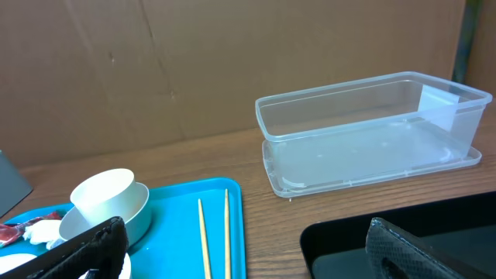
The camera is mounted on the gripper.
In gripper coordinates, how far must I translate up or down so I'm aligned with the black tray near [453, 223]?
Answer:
The up/down move of the end effector in its own frame that lines it up with the black tray near [453, 223] is 5.1 inches down.
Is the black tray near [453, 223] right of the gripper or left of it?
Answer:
To bring the tool in line with the black tray near [453, 223], nudge it right.
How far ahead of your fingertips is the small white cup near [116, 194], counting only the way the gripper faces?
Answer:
The remaining forward travel before the fingers are even with the small white cup near [116, 194] is 7.0 inches.
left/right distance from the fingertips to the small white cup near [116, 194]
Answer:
To line the gripper up with the small white cup near [116, 194], it needs to move 6.3 inches to the left.
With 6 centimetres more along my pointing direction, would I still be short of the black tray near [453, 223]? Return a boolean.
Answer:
true
